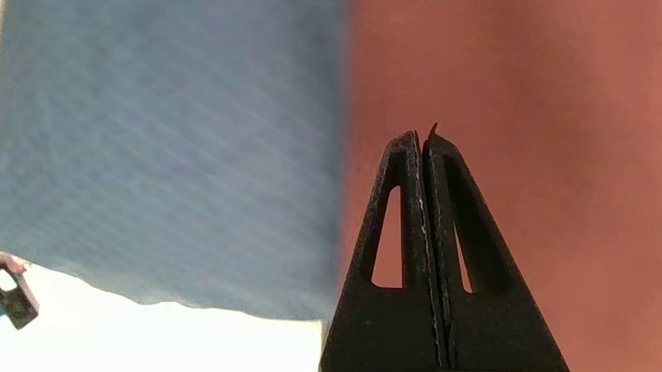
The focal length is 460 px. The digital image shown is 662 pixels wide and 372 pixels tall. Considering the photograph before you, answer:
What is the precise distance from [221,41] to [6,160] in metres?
0.106

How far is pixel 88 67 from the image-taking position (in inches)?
7.14

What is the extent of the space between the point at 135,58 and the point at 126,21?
0.044 feet

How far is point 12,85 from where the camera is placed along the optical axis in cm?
19.0

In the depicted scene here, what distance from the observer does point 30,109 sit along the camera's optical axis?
192 mm

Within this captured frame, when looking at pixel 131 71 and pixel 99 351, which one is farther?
pixel 99 351

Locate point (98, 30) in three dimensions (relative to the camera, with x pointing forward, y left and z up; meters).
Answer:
(0.176, 0.085, 0.058)

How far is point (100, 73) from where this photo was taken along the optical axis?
181 mm

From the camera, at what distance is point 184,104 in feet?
0.575

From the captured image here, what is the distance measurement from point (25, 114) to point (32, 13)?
40 mm

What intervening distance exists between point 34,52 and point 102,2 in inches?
1.39

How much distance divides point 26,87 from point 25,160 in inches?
1.17

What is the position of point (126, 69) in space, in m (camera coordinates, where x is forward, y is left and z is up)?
(0.178, 0.076, 0.044)

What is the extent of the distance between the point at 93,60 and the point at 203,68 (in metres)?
0.044

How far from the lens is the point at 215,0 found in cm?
16.3

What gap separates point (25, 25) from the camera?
180mm

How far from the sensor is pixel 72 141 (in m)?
0.189

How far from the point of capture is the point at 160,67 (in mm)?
175

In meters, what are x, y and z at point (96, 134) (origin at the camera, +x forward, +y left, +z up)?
(0.187, 0.090, 0.020)

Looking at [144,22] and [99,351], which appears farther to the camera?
[99,351]
